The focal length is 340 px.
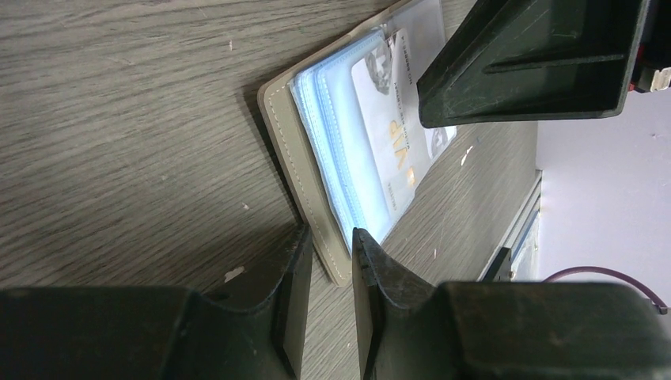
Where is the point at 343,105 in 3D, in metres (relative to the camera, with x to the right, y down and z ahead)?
(0.004, -0.036, 0.143)

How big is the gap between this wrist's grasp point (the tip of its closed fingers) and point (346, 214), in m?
0.013

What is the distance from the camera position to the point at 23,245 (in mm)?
80

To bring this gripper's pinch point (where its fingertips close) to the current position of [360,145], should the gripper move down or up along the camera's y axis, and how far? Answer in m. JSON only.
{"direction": "up", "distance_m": 0.039}

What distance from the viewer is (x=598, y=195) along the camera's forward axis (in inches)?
20.86

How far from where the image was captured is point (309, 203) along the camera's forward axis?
0.146 meters

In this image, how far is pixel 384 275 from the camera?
0.088 m

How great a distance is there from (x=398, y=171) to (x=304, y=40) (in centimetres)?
8.3

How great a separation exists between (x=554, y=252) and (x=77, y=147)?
2.333ft

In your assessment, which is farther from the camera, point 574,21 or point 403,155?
point 403,155

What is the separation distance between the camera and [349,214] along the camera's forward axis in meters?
0.159

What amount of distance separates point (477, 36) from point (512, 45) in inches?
0.58

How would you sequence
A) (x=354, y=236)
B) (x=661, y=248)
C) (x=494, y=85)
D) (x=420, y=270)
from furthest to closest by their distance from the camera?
(x=661, y=248) > (x=420, y=270) > (x=494, y=85) > (x=354, y=236)

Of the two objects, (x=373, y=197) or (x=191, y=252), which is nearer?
(x=191, y=252)

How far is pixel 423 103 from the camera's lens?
16.1 centimetres

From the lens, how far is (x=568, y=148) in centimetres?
52.7

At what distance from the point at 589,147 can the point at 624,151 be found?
0.042 metres

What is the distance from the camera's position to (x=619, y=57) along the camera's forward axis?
0.419ft

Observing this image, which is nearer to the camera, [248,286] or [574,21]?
[248,286]

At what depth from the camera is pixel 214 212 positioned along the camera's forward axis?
11.8 cm

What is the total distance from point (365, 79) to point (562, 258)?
627 millimetres

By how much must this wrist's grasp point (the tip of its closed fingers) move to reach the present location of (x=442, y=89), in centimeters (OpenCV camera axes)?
(5.1, -6.4, 0.5)

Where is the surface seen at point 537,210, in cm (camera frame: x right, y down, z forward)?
(34.4, 3.1, 57.8)

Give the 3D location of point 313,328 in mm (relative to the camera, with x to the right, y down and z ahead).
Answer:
(-11, 67, 168)

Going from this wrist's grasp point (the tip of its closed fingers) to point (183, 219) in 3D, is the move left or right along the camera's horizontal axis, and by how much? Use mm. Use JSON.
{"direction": "left", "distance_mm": 46}

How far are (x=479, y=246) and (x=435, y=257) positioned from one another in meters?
0.113

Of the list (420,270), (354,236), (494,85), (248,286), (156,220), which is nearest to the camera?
(248,286)
